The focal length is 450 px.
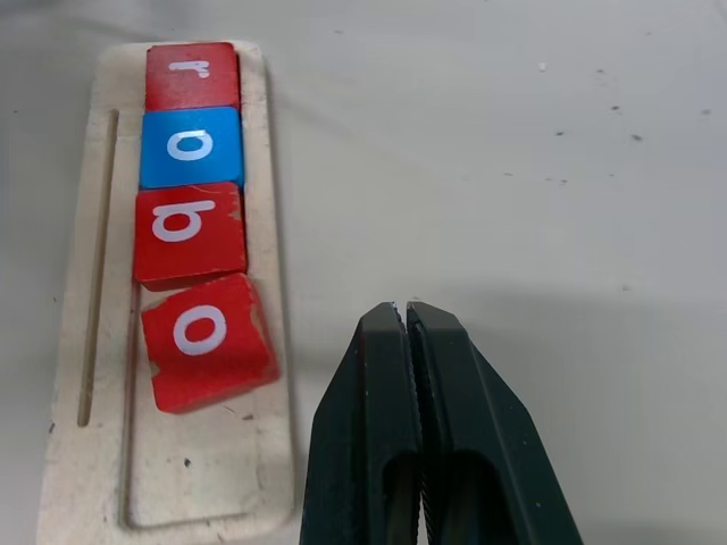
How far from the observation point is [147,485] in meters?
0.113

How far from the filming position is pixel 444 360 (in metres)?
0.073

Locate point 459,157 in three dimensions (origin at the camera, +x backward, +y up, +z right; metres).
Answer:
(-0.167, 0.043, 0.038)

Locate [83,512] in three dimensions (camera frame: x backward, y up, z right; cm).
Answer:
(-10.9, -5.9, -6.8)

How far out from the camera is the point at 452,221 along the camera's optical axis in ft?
0.508

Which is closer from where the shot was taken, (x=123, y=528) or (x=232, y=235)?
(x=123, y=528)

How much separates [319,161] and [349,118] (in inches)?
0.93

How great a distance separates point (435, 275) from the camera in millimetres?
145

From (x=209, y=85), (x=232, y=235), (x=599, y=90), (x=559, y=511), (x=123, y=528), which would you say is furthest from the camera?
(x=599, y=90)

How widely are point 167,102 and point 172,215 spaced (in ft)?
0.152

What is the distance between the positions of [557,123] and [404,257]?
90mm

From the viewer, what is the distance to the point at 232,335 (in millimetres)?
119

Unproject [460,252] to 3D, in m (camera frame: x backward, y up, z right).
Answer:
(-0.150, 0.007, 0.034)

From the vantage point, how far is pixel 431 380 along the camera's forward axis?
0.070 m

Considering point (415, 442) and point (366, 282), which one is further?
point (366, 282)

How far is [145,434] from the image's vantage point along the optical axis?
0.117m

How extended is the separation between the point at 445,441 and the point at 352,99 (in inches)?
5.78

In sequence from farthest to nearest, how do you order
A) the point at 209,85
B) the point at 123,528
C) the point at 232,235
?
the point at 209,85
the point at 232,235
the point at 123,528

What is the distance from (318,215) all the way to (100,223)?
0.069 metres

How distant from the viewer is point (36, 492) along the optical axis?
112mm

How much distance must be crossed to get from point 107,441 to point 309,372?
0.181ft

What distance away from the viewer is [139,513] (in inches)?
4.33

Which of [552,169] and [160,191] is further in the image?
[552,169]
